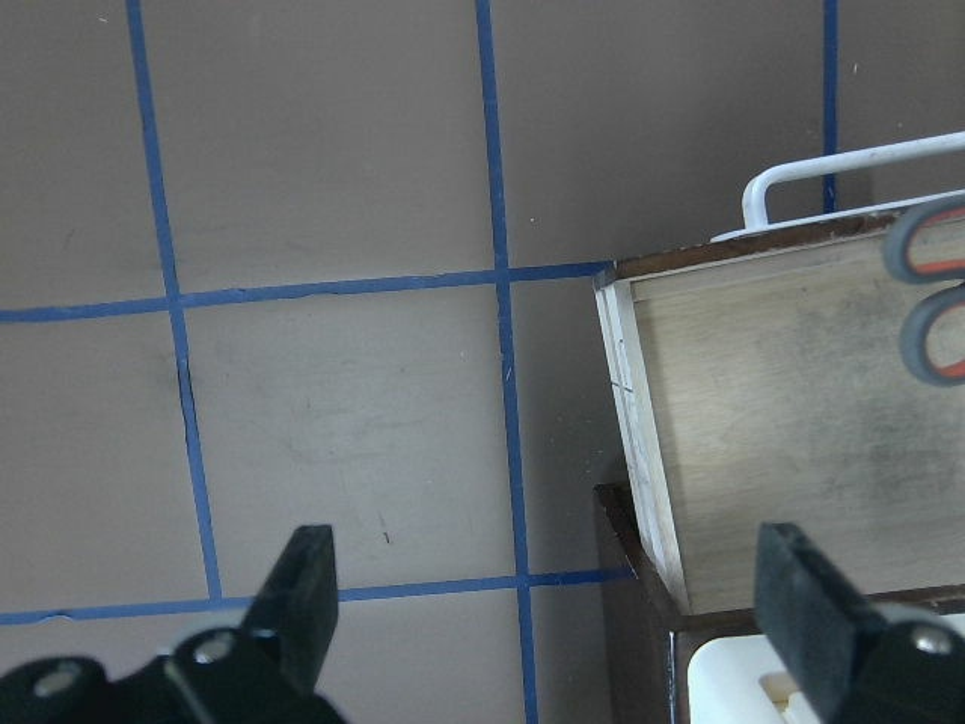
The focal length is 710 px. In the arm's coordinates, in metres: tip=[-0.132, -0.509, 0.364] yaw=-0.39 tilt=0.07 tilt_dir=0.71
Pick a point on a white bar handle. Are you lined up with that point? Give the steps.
White bar handle: at (866, 159)
Where the gripper would land: (505, 343)
Gap right in the image ≈ 0.187 m
Gap up in the image ≈ 0.109 m
Image right, in the arm's axes = (cos(yaw), sin(yaw)) = (cos(-0.39), sin(-0.39)) = (0.925, -0.380)
Image up, in the arm's axes = (-sin(yaw), cos(yaw)) = (0.380, 0.925)
Move = gap right × image right + gap up × image up = 0.187 × (0.925, -0.380) + 0.109 × (0.380, 0.925) = (0.214, 0.030) m
Goal = tip + move = (-0.132, -0.509) + (0.214, 0.030) = (0.082, -0.479) m
Distance to move = √(0.214² + 0.030²) = 0.216 m
Lined up (within 0.02 m)? 0.216 ≥ 0.02, so no
